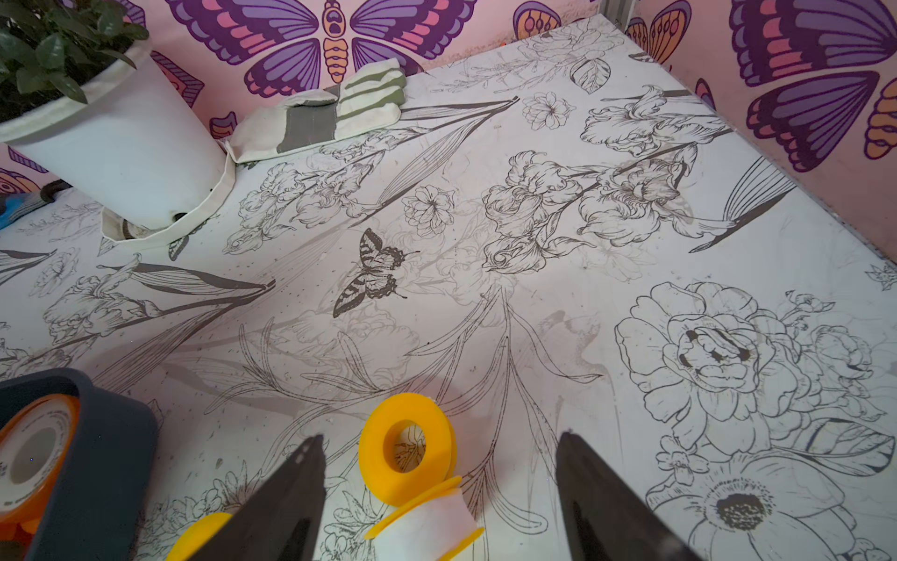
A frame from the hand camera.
Please give the horizontal and the vertical move that line up the jaws with the tape at pixel (x=431, y=530).
a: 5 mm left and 77 mm down
b: 5 mm left and 77 mm up
Answer: a
Which way must you shift to be aligned with the yellow spool at pixel (x=406, y=410): left or right?
a: left
b: right
Answer: a
100 mm forward along the gripper axis — would that still leave it short of the yellow spool at pixel (x=406, y=410)?
a: No
b: Yes
Answer: a
Determine if the end effector, advanced 39 mm along its pointing direction, would still be short of the tape at pixel (x=431, y=530).
a: Yes
b: No
Answer: b
